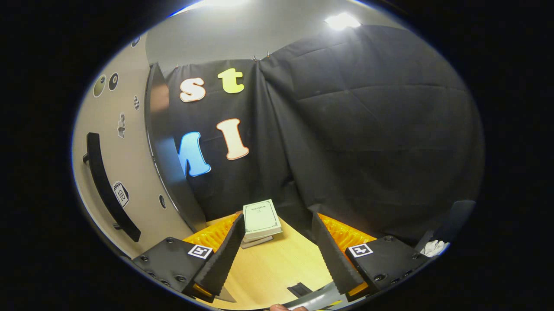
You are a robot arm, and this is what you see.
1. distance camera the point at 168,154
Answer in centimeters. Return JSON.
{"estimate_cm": 40.7}
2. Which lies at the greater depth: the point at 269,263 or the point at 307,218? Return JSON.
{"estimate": "point at 307,218"}
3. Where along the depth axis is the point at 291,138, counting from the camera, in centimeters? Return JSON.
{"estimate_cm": 85.7}
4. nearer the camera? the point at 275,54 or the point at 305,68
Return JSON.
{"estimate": "point at 305,68"}
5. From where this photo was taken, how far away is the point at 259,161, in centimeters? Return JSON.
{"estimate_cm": 100.2}
